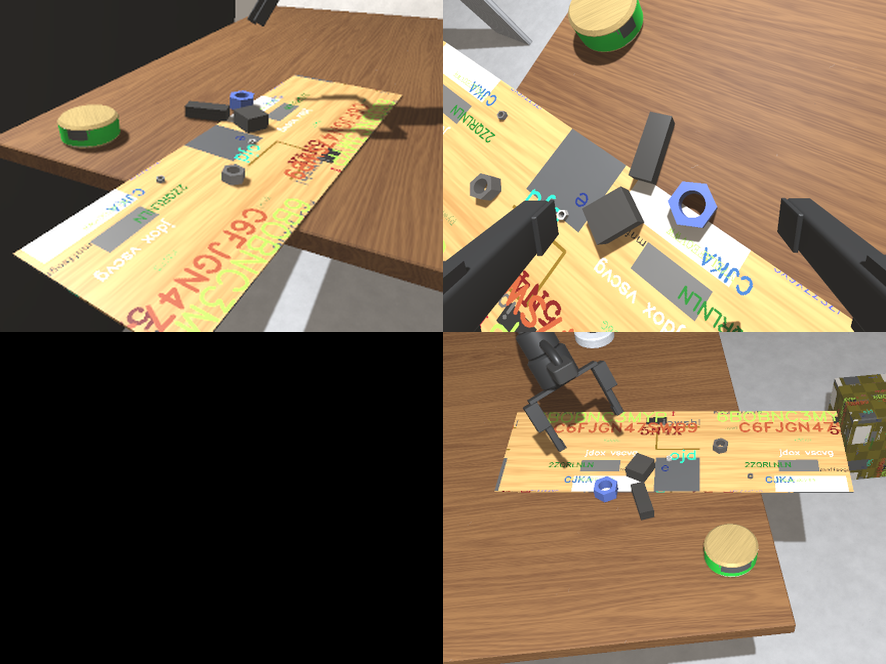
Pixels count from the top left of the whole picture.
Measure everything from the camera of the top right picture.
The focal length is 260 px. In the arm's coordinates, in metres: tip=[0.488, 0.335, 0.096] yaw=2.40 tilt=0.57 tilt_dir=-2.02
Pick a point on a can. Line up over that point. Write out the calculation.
Can: pixel (606, 14)
Spot straight below the gripper: (693, 224)
Gap right in the image ≈ -0.090 m
Gap up in the image ≈ 0.230 m
Image right, in the arm's axes = (cos(yaw), sin(yaw)) = (cos(2.40), sin(2.40)) = (-0.737, 0.675)
Image up, in the arm's axes = (-sin(yaw), cos(yaw)) = (-0.675, -0.737)
Move = gap right × image right + gap up × image up = -0.090 × (-0.737, 0.675) + 0.230 × (-0.675, -0.737) = (-0.089, -0.230) m
New position = tip + move = (0.488, 0.335) + (-0.089, -0.230) = (0.399, 0.105) m
Length of the move = √((-0.089)² + (-0.230)²) = 0.247 m
Lined up before the move (within 0.02 m)? 0.247 ≥ 0.02, so no
